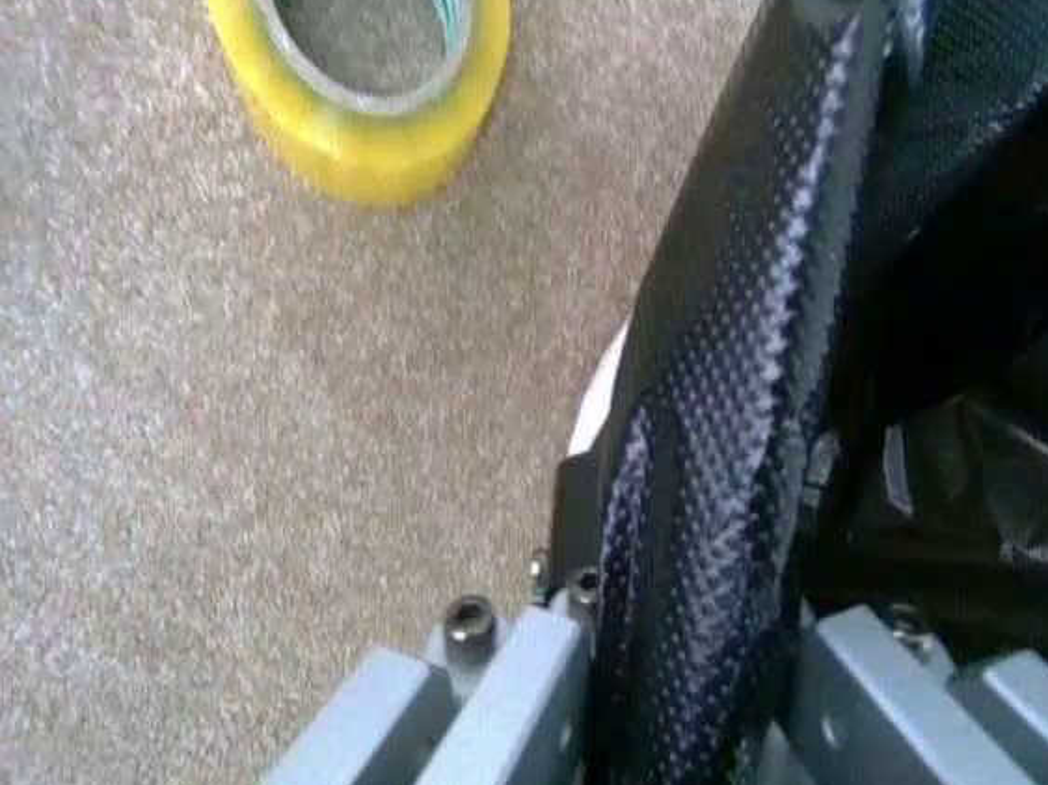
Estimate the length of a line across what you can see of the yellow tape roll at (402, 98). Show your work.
Real size ≈ 10.1 cm
Opposite edges: (246, 98), (494, 98)
Size in the image = 494 - 246 = 248 px
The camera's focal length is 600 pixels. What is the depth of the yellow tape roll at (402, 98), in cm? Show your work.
Depth = focal length × real size / size in the image = 600 × 10.1 / 248 = 24.4 cm
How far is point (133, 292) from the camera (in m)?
0.24
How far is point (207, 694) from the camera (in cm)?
24.9
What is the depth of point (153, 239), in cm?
24.9
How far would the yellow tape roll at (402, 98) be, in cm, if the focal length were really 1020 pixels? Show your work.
Depth = focal length × real size / size in the image = 1020 × 10.1 / 248 = 41.5 cm
